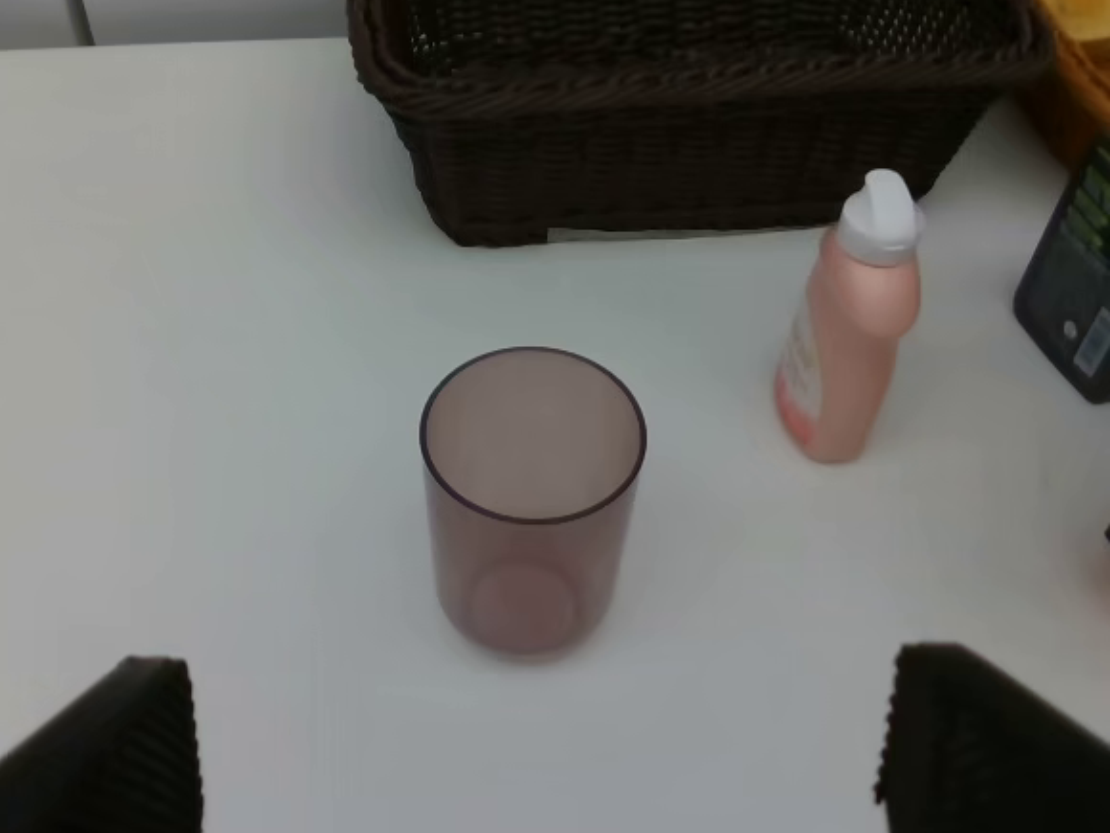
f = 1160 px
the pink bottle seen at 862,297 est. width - 4.0 centimetres
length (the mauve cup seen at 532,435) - 10.6 centimetres
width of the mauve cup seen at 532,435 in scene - 6.4 centimetres
